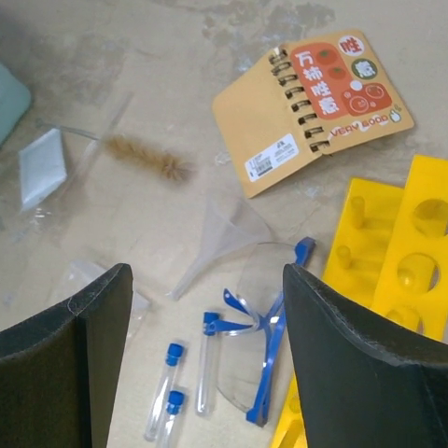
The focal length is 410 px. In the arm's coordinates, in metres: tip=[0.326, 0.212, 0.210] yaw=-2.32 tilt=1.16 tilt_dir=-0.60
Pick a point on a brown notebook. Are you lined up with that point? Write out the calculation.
Brown notebook: at (312, 103)
Spot straight below the gripper: (290, 302)
Error right in the image ≈ 0.030 m
Error up in the image ≈ 0.152 m
Image right, in the arm's axes = (cos(yaw), sin(yaw)) = (cos(-2.32), sin(-2.32)) = (-0.681, -0.732)
Image up, in the arm's axes = (-sin(yaw), cos(yaw)) = (0.732, -0.681)
Move = error right × image right + error up × image up = 0.030 × (-0.681, -0.732) + 0.152 × (0.732, -0.681) = (0.091, -0.125) m
Target = tip + move = (0.326, 0.212) + (0.091, -0.125) = (0.417, 0.087) m
Length of the move = √(0.091² + (-0.125)²) = 0.155 m
Lined up (within 0.02 m)? 0.155 ≥ 0.02, so no
